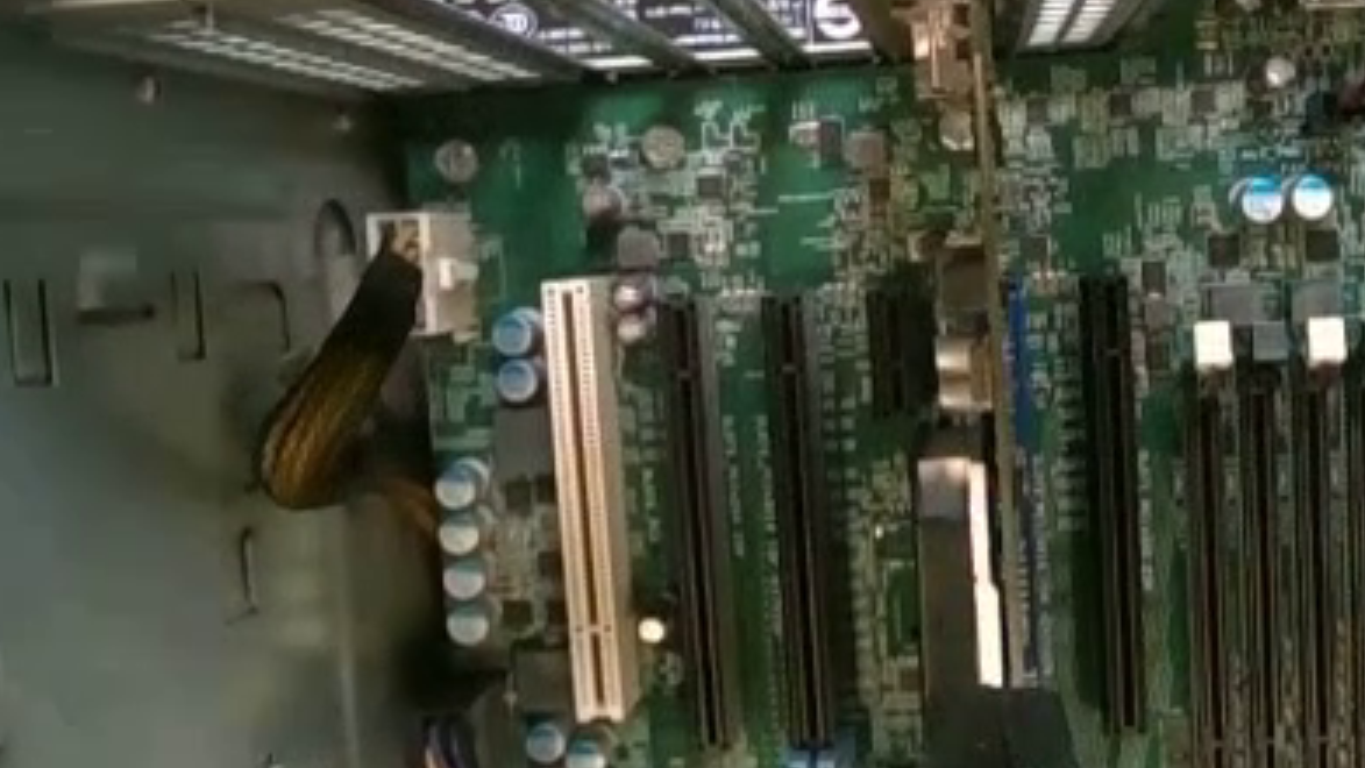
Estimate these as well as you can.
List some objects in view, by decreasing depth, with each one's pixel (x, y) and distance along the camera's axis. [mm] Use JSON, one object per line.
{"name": "black pcie slot", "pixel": [815, 605], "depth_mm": 272}
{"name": "black pcie slot", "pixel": [699, 518], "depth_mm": 271}
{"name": "black pcie slot", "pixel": [1115, 591], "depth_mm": 269}
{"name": "white pci slot", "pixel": [577, 315], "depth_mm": 260}

